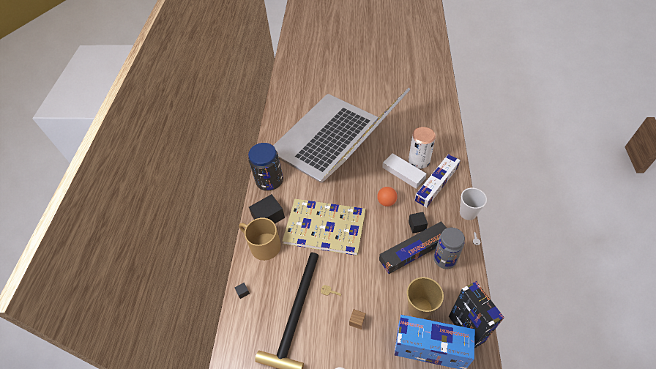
Which is further into the scene, the cube at 357,319 or the can at 422,147? the can
If you stretched a string from the can at 422,147 straight to the box at 411,248, how long would it be? 0.30 meters
How far off is the box at 411,248 from whoever took this picture? 1.13 meters
Which has more distance from the camera: pixel 278,208 or pixel 251,136? pixel 251,136
